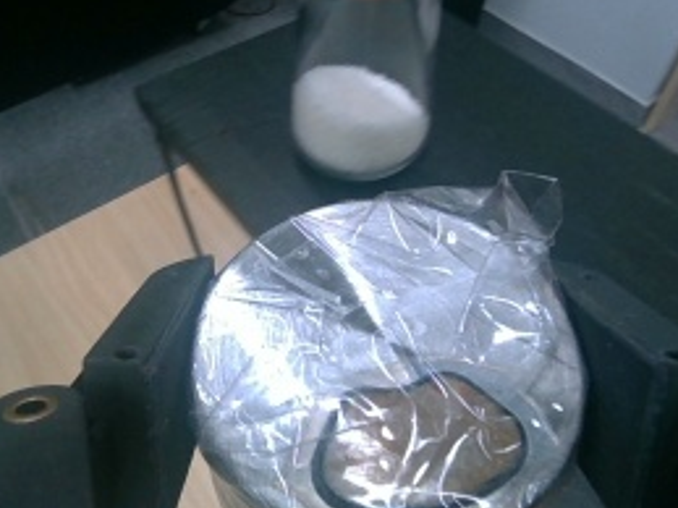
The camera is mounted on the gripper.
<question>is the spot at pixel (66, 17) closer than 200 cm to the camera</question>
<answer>yes</answer>
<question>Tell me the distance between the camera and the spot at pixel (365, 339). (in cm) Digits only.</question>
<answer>8.5</answer>
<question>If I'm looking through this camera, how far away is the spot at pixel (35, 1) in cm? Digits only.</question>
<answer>98.4</answer>
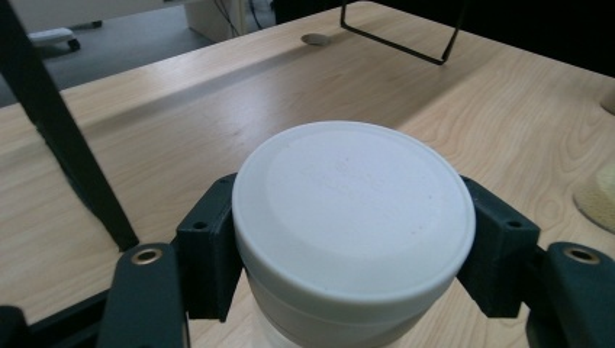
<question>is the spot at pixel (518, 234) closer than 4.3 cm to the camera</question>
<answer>no</answer>
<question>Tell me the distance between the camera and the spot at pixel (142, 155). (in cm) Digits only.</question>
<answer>34.5</answer>
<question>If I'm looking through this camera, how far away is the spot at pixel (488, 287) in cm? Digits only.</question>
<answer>7.6</answer>
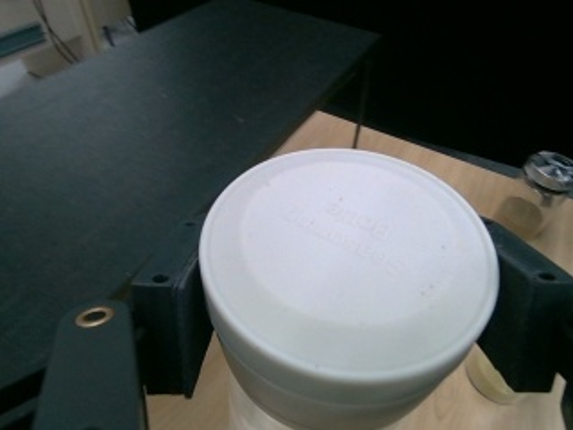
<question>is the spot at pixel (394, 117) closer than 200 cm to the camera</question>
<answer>yes</answer>
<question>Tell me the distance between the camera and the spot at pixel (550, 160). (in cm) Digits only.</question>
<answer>51.6</answer>
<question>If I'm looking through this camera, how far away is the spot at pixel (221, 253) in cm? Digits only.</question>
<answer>7.7</answer>
